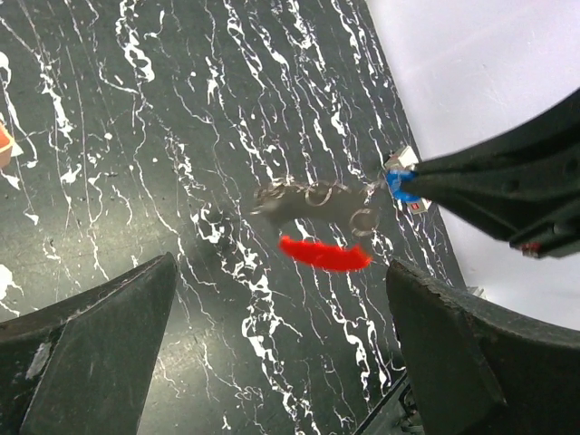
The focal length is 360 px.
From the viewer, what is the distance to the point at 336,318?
495 millimetres

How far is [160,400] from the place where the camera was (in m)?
0.328

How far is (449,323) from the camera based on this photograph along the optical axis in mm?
91

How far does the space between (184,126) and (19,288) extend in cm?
22.5

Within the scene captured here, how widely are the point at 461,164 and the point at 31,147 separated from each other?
1.114ft

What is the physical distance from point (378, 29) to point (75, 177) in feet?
2.230

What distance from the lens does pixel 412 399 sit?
0.556 metres

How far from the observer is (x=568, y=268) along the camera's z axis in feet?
2.187

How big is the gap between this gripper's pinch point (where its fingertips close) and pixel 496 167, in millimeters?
149

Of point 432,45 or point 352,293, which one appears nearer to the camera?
point 352,293

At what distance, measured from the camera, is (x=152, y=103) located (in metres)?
0.383

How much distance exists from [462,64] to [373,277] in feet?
1.511

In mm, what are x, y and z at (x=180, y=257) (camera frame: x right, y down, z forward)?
(-107, 39, 369)

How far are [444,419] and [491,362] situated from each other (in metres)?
0.033

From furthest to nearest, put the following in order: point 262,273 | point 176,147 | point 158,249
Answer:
point 262,273 → point 176,147 → point 158,249

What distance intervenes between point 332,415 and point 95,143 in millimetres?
423

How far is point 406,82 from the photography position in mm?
758

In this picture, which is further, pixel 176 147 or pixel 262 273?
pixel 262 273

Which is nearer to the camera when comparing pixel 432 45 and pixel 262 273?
pixel 262 273

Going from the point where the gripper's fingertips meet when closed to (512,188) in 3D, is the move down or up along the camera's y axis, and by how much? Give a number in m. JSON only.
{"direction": "up", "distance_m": 0.036}

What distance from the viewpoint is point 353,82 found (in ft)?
2.105

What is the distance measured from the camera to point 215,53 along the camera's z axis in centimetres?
45.2

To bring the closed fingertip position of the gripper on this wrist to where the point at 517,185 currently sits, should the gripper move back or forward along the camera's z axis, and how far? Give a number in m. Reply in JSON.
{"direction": "forward", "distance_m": 0.040}

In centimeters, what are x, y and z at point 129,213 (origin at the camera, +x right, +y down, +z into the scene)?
(-15.0, -0.6, 34.4)

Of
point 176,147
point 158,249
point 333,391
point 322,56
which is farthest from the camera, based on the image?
point 322,56

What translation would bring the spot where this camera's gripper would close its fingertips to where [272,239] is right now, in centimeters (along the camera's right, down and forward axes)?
(-1.2, 0.6, 30.1)

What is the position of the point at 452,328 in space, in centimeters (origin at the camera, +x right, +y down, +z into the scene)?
(4.3, 2.8, 9.0)
